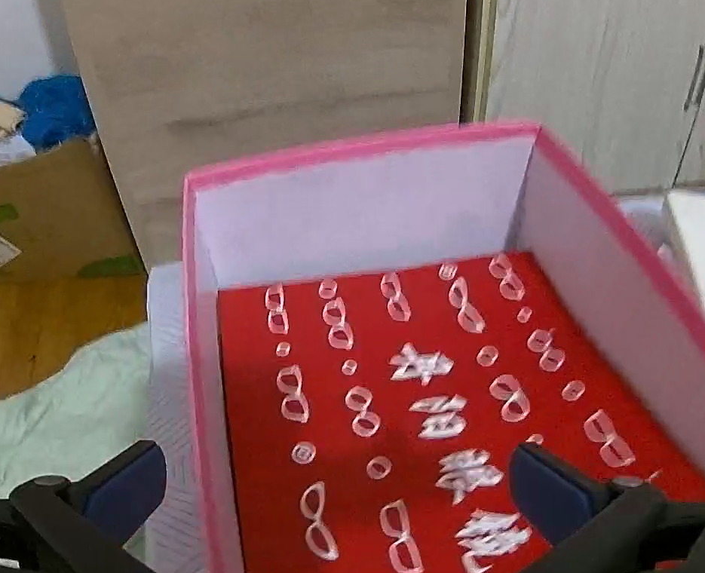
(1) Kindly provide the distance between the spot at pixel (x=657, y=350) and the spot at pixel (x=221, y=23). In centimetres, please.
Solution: around 53.1 cm
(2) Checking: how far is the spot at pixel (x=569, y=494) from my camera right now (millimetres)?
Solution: around 105 mm
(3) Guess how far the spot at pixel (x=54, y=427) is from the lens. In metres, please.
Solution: around 0.658 m
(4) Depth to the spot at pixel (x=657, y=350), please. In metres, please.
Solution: around 0.245 m
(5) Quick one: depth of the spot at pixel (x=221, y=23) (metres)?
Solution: around 0.555 m
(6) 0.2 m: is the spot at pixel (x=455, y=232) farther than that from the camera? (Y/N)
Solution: Y
